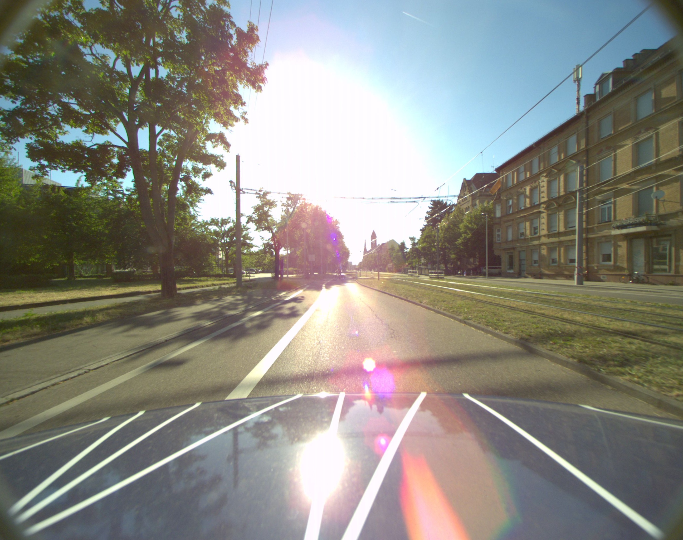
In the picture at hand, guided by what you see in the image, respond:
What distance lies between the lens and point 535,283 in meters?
23.6

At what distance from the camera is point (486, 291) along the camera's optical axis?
14682 mm

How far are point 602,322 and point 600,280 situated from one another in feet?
72.7

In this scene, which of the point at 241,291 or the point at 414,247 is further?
the point at 414,247

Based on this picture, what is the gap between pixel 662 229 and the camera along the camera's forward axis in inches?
677

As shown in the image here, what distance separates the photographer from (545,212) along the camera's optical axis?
1073 inches

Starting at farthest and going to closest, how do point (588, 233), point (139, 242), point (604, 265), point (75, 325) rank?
point (139, 242)
point (588, 233)
point (604, 265)
point (75, 325)

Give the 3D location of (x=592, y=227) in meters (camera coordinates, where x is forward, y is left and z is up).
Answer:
(22.03, -22.90, 4.10)

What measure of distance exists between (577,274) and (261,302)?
81.7 ft

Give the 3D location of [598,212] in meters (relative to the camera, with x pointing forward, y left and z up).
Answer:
(21.67, -23.05, 5.42)

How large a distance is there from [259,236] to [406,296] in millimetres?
21935

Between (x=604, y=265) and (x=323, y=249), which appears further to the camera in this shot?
(x=323, y=249)

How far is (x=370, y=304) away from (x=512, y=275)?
3103cm

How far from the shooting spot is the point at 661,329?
5.58m

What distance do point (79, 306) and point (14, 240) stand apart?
22.9 metres

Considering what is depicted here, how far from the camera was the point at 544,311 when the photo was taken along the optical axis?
8.04 metres

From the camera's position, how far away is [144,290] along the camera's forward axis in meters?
15.2

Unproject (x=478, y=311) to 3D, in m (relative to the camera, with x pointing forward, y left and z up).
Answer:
(8.09, -4.56, -1.32)

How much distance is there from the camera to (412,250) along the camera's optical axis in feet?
201

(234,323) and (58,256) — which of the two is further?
(58,256)

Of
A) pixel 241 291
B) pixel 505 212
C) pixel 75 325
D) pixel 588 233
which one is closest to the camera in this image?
pixel 75 325

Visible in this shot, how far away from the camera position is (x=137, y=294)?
13477mm

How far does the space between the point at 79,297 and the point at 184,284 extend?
27.7ft
